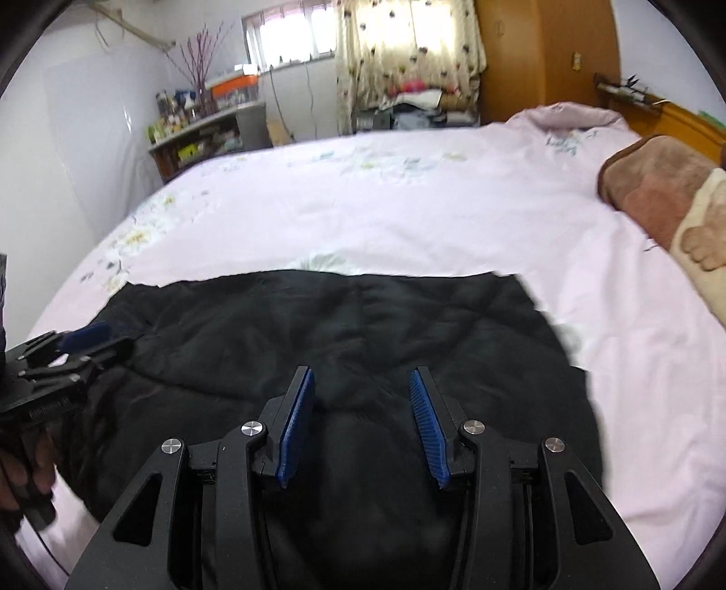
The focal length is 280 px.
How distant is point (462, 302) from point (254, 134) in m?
1.734

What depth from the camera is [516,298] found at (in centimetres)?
17.9

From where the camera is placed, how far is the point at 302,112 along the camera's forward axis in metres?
1.530

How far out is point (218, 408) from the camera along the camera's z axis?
123mm

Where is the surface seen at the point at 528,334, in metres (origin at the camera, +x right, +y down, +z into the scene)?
(0.108, 0.020, 0.156)

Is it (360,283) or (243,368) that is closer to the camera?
(243,368)

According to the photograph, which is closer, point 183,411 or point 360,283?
point 183,411

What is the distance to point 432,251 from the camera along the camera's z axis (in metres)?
0.343

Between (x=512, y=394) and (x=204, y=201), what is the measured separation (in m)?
0.742

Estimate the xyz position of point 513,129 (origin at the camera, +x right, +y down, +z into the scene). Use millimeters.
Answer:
(605, -692, 825)

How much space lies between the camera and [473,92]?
1272mm

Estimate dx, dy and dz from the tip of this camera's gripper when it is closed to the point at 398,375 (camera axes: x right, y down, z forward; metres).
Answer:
(0.018, 0.000, 0.010)

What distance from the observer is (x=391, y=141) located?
0.800 meters

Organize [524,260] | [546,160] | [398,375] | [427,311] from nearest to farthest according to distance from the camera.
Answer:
[398,375] → [427,311] → [524,260] → [546,160]

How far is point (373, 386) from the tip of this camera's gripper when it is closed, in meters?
0.007

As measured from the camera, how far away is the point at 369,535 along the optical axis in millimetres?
76

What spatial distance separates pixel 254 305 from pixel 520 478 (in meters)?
0.178

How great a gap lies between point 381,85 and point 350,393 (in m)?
1.868

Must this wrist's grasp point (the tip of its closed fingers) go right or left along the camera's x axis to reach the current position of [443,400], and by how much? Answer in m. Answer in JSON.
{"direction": "right", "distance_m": 0.028}

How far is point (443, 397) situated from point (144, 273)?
1.757 feet

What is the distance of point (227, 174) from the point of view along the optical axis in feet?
2.521

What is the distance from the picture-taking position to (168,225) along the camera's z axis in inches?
20.85

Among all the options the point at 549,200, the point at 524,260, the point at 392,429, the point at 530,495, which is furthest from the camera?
the point at 549,200

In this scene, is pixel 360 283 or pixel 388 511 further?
pixel 360 283

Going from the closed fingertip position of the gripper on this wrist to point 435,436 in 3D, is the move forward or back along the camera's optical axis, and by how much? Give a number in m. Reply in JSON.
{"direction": "back", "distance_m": 0.053}

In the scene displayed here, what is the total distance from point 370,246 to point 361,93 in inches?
61.68

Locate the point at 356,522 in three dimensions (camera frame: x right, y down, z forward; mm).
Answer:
(-1, 81, 80)
